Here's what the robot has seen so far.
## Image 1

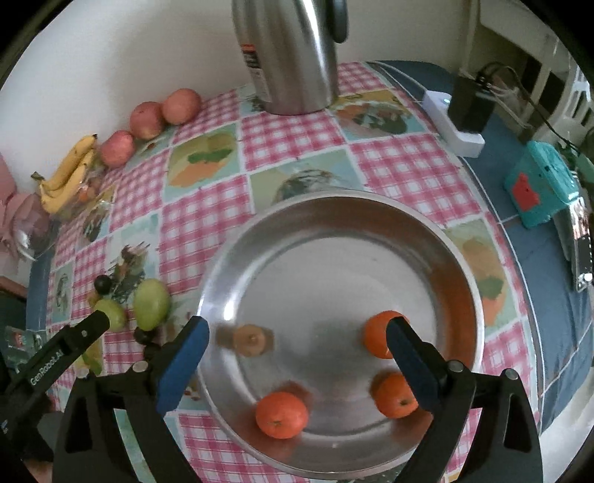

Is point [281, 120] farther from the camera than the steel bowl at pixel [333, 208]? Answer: Yes.
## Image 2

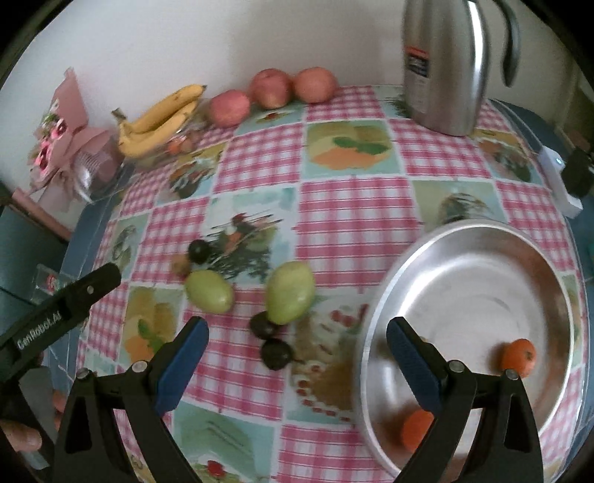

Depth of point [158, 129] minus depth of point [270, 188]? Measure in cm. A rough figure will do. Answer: 5 centimeters.
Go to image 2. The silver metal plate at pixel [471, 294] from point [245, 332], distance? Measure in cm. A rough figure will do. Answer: 22 centimeters.
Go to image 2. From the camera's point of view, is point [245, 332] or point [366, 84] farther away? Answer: Point [366, 84].
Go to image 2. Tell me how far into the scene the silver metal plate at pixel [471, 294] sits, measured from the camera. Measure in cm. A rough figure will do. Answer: 16 centimeters.
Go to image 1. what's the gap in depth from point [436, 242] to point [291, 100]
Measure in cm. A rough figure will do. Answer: 10 centimeters.
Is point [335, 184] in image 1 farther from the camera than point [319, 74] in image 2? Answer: No.
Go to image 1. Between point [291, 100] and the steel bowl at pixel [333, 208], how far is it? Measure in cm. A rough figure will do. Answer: 19 centimeters.
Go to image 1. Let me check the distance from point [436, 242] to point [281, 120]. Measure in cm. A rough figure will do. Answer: 26 centimeters.
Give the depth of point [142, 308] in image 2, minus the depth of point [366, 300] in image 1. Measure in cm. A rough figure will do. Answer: 6 centimeters.
